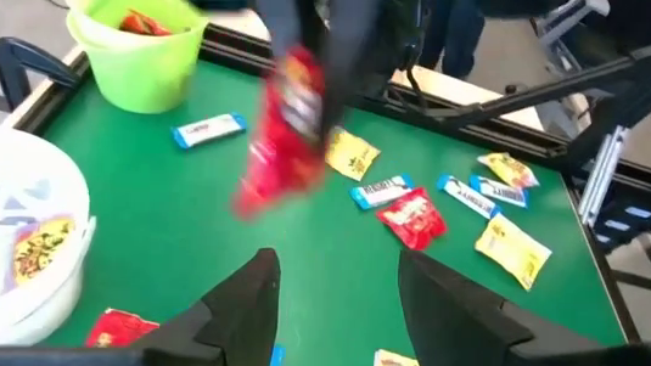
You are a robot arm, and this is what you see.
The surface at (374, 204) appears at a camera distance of 48.8 centimetres.
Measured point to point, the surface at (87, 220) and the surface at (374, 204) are 32.0 centimetres apart.
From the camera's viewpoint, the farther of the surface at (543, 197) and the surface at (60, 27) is the surface at (60, 27).
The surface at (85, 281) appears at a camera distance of 33.3 centimetres.
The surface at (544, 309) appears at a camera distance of 47.5 centimetres.
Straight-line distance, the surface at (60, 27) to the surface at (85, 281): 197.7 centimetres.
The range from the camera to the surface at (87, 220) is 25.3 centimetres.
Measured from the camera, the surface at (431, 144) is 61.0 centimetres away.
